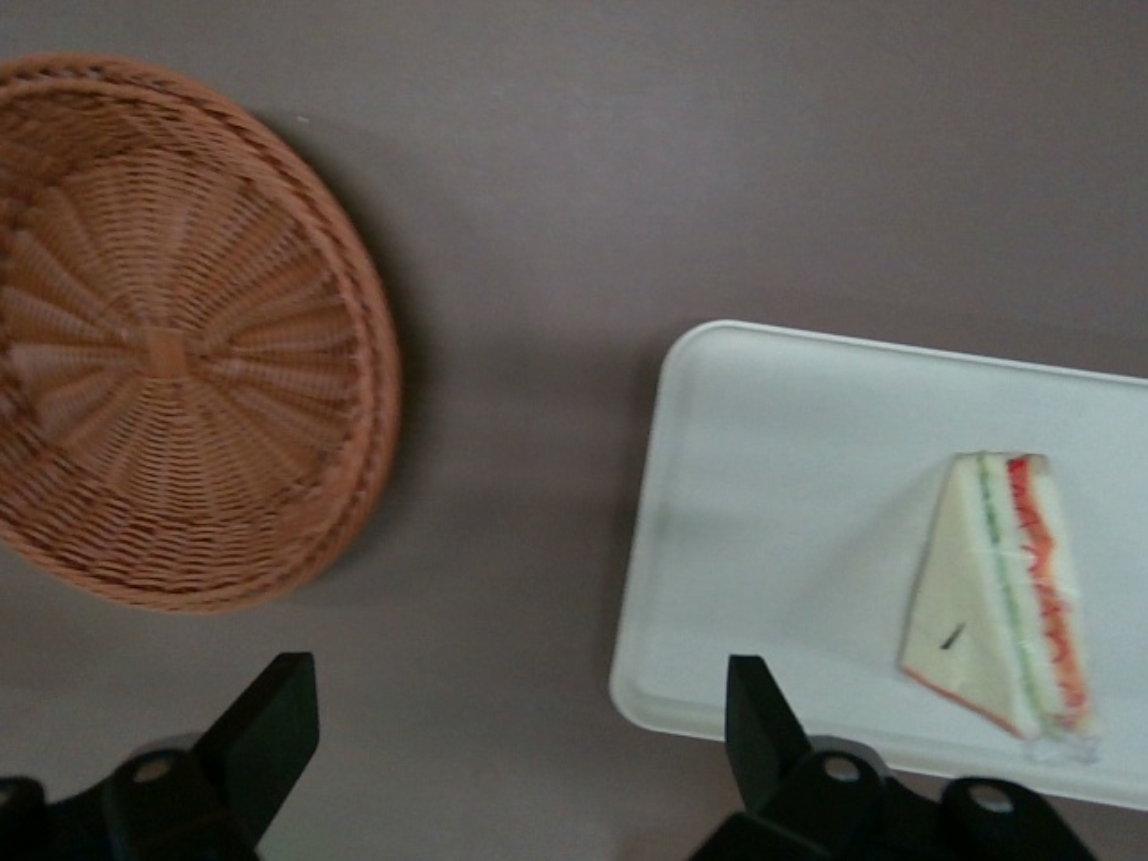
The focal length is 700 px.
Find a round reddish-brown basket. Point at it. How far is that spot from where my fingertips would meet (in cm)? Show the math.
Where the fingertips would meet: at (527, 662), depth ≈ 16.3 cm
Round reddish-brown basket: at (201, 354), depth ≈ 39.9 cm
Forward = object depth − fingertip depth = 39.9 − 16.3 = 23.6 cm
Right of the fingertips ≈ -20.5 cm
Down from the fingertips ≈ -10.2 cm
Straight-line distance = √(forward² + right² + down²) = √(23.6² + (-20.5)² + (-10.2)²) = 32.9 cm
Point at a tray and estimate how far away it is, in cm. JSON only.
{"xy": [802, 447], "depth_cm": 39.8}
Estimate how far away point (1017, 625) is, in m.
0.34
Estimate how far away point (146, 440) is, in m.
0.42
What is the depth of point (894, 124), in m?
0.35
